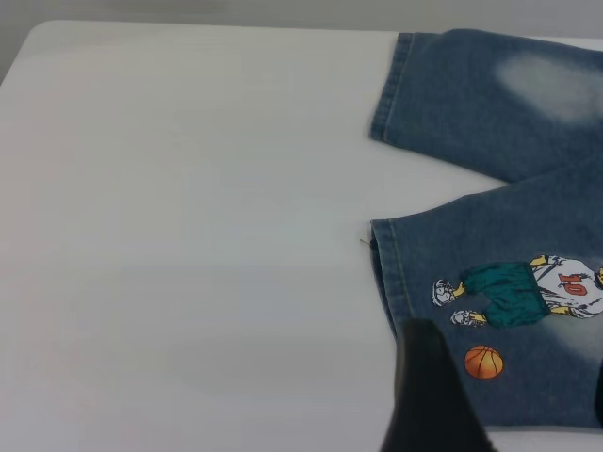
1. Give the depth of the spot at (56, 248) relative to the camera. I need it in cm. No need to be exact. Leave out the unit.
52
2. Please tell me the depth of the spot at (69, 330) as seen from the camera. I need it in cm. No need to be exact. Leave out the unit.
47
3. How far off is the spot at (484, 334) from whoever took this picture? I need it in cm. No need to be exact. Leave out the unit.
46
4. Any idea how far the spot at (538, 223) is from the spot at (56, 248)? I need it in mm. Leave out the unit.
429
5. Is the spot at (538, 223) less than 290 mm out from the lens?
no
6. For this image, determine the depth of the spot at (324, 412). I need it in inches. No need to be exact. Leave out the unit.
17
